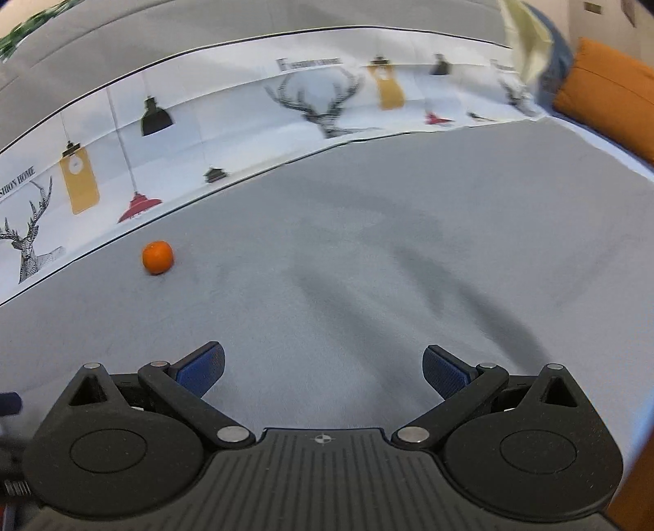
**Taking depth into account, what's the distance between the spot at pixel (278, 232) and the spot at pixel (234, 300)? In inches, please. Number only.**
3.8

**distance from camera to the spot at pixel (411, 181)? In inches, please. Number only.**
14.6

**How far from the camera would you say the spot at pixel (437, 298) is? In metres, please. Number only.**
0.232

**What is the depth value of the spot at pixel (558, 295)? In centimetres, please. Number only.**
21.3

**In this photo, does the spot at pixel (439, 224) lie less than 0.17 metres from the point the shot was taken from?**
no

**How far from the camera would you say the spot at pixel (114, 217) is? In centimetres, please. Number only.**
40.4

